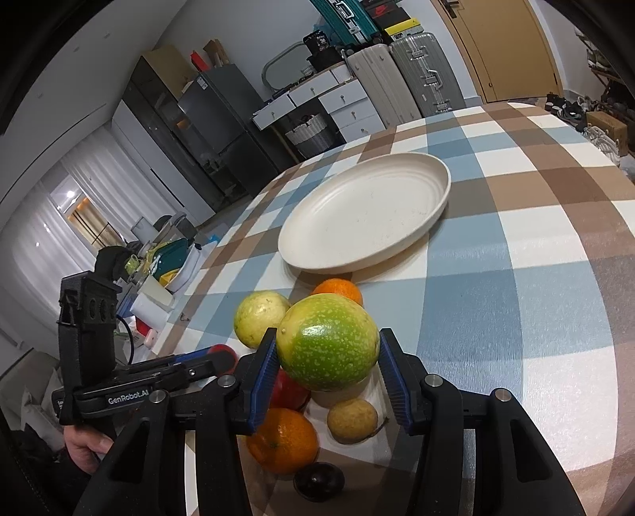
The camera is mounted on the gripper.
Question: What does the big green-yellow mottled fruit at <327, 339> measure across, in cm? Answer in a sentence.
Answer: A grasp on the big green-yellow mottled fruit at <327, 339> requires a jaw opening of about 4.4 cm.

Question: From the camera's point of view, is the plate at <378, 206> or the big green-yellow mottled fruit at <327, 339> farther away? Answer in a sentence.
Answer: Of the pair the big green-yellow mottled fruit at <327, 339> and the plate at <378, 206>, the one farther out is the plate.

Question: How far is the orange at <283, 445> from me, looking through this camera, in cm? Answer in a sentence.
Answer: The z-distance from the camera to the orange at <283, 445> is 10.2 cm.

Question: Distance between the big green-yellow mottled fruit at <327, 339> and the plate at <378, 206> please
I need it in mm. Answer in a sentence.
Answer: The vector from the big green-yellow mottled fruit at <327, 339> to the plate at <378, 206> has a length of 199 mm.

